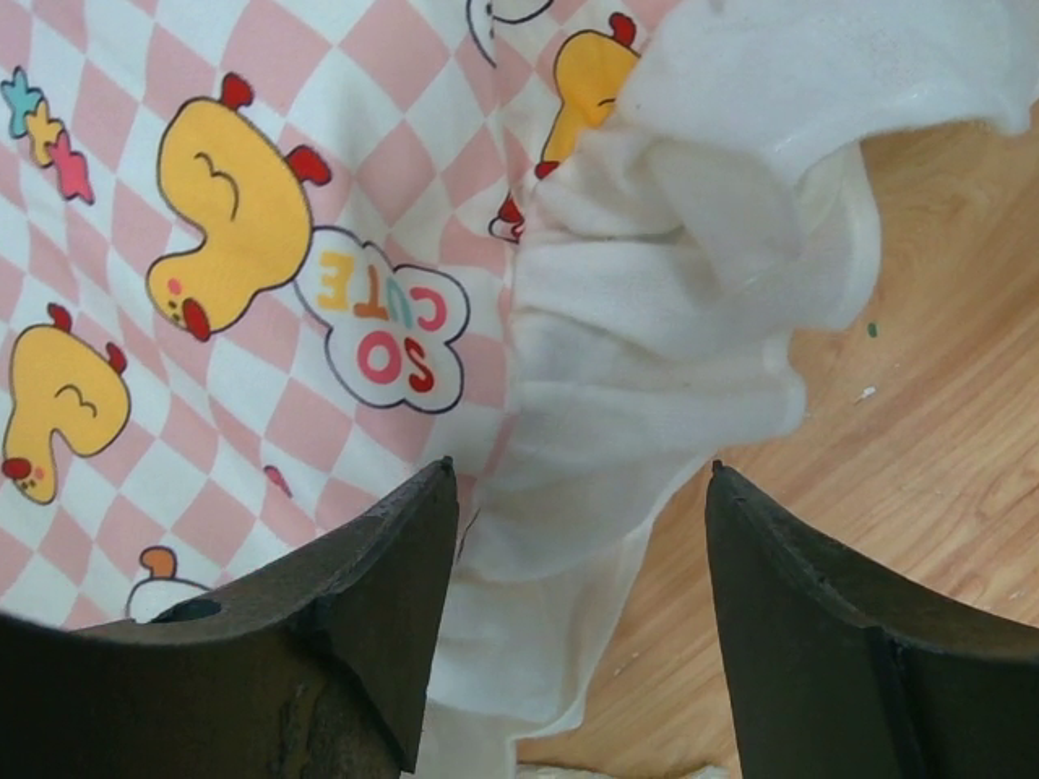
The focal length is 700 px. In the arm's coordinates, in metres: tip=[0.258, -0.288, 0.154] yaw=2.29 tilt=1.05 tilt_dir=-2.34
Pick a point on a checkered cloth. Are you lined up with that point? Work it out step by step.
Checkered cloth: at (252, 455)
Where the gripper would land if it went straight down: (595, 480)
Offset right in the image ≈ -0.075 m
Offset up in the image ≈ 0.004 m
Image right, in the arm's axes = (cos(yaw), sin(yaw)) = (cos(2.29), sin(2.29)) = (-0.659, 0.752)
Image up, in the arm's axes = (-sin(yaw), cos(yaw)) = (-0.752, -0.659)
Move = offset right · image right + offset up · image up = -0.075 · (-0.659, 0.752) + 0.004 · (-0.752, -0.659) = (0.046, -0.059) m
Goal = tip + move = (0.258, -0.288) + (0.046, -0.059) = (0.304, -0.347) m
Length of the move = √(0.046² + (-0.059)²) = 0.075 m
Lined up (within 0.02 m)? 0.075 ≥ 0.02, so no
